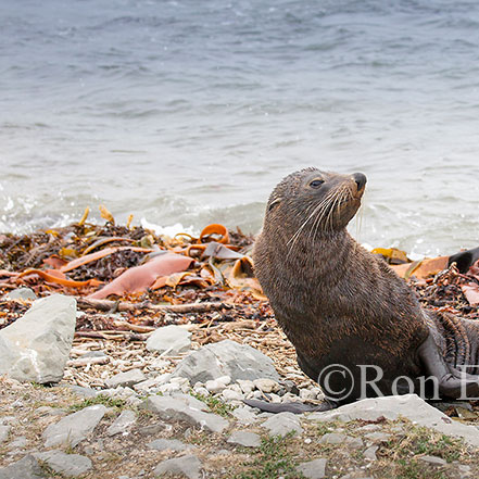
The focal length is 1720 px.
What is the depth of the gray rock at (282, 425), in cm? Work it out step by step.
Edge pixels: (261, 425), (300, 422)
Real size: about 15.6 cm
Apparent size = sqrt((300 - 261)^2 + (425 - 422)^2) = 39 px
Distance = focal length * real size / apparent size = 1720 * 15.6 / 39 = 688.0 cm
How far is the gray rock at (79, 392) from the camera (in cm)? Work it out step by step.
Edge pixels: (61, 387), (97, 394)
Real size: about 18.3 cm
Apparent size = sqrt((97 - 61)^2 + (394 - 387)^2) = 37 px
Distance = focal length * real size / apparent size = 1720 * 18.3 / 37 = 850.7 cm
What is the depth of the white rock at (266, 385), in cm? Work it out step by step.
Edge pixels: (253, 384), (280, 386)
Real size: about 14.8 cm
Apparent size = sqrt((280 - 253)^2 + (386 - 384)^2) = 27 px
Distance = focal length * real size / apparent size = 1720 * 14.8 / 27 = 942.8 cm
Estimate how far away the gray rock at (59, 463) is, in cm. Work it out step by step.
Edge pixels: (33, 456), (92, 466)
Real size: about 21.1 cm
Apparent size = sqrt((92 - 33)^2 + (466 - 456)^2) = 60 px
Distance = focal length * real size / apparent size = 1720 * 21.1 / 60 = 604.9 cm
